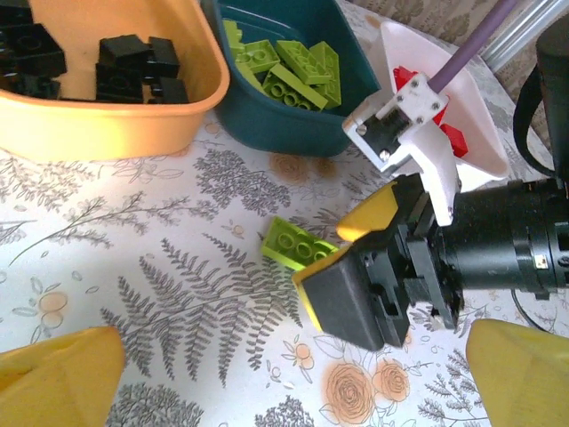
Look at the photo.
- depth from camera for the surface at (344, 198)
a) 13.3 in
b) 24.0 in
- a
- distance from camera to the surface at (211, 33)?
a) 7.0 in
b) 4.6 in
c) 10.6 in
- c
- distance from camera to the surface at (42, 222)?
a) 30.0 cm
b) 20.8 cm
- b
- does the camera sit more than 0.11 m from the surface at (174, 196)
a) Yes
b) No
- a
